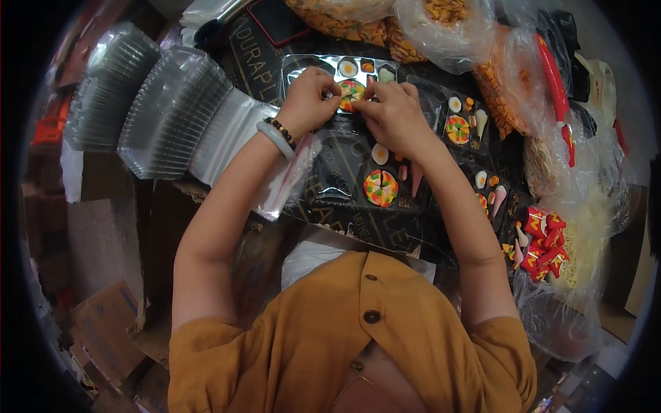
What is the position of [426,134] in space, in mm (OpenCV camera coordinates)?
(112, -95, 254)

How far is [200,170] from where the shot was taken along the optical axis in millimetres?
310

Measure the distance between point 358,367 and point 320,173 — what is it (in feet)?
0.915

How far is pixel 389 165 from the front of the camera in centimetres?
33.0

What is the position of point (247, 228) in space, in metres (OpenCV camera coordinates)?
(-0.145, 0.034, 0.305)

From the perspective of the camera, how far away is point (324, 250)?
0.454 m

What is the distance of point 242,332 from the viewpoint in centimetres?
17.4

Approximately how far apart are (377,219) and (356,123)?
16.6 centimetres

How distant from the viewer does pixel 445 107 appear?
340 millimetres

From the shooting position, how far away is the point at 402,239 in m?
0.364

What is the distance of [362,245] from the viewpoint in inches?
17.19

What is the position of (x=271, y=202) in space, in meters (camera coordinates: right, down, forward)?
(-0.112, -0.007, 0.329)

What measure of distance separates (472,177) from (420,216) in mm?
137

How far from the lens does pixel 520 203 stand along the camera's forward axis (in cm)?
38.4

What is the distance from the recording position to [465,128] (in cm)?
33.0
